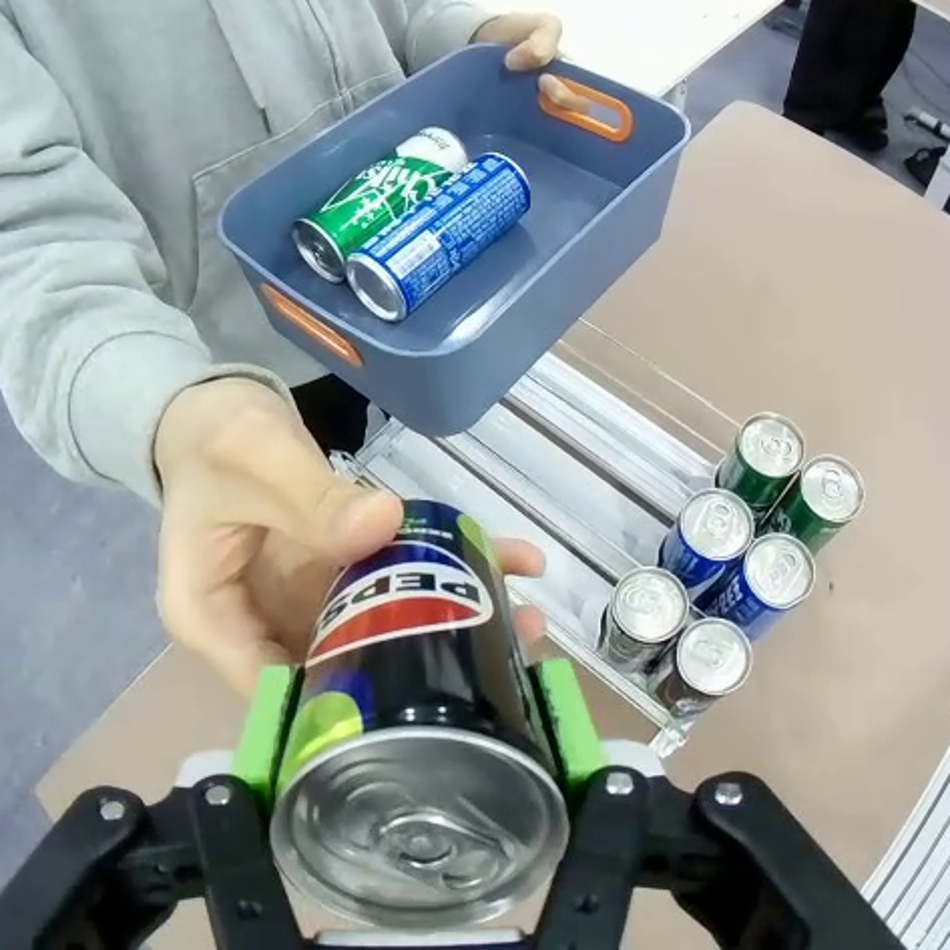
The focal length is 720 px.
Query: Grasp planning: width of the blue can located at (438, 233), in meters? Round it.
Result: I'd put it at 0.05 m.
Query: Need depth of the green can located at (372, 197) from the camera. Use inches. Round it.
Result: Roughly 18 in.
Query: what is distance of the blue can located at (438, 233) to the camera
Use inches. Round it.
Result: 17 in from the camera.
